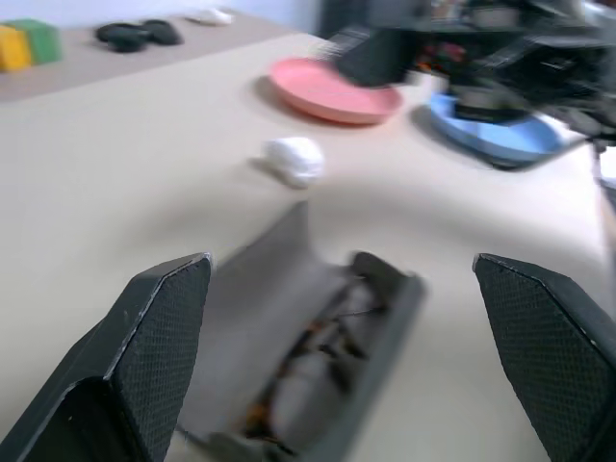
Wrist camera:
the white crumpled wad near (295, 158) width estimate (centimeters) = 6
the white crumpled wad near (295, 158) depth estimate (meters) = 0.34
